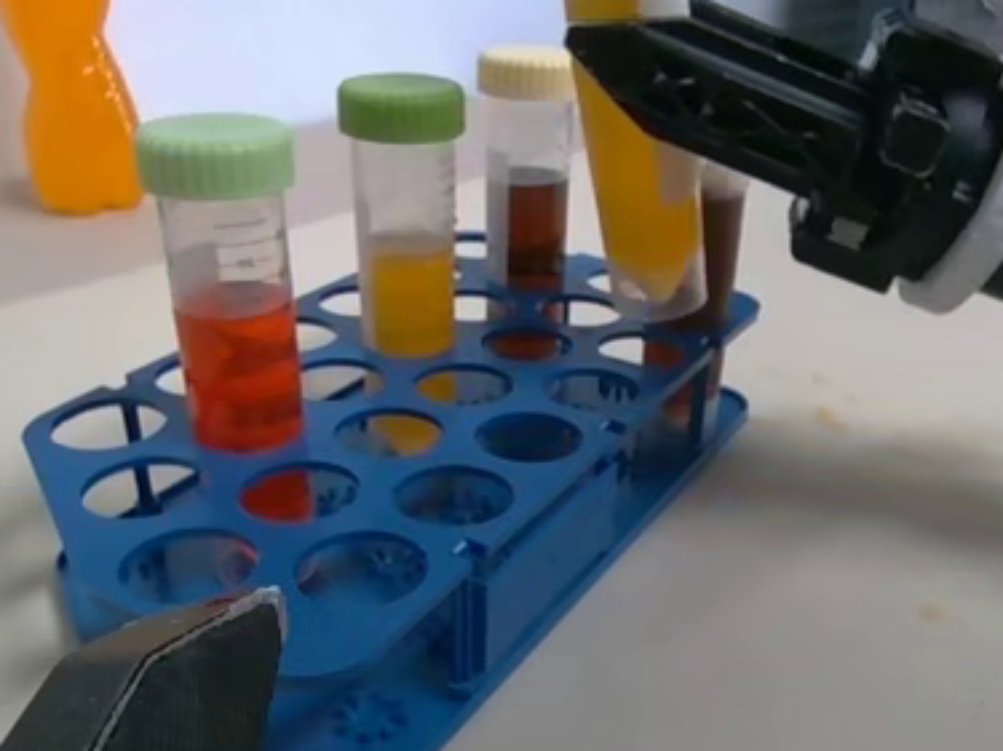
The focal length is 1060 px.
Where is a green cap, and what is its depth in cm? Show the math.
Position in the image: (196, 156)
Edge pixels: (137, 156), (292, 156)
Apparent span = 292 - 137 = 155 px
Real span ≈ 3.2 cm
Depth = focal length · real span / apparent span = 1060 · 3.2 / 155 = 21.9 cm
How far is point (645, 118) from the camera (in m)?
0.259
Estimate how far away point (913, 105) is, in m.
0.244
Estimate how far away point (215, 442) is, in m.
0.259
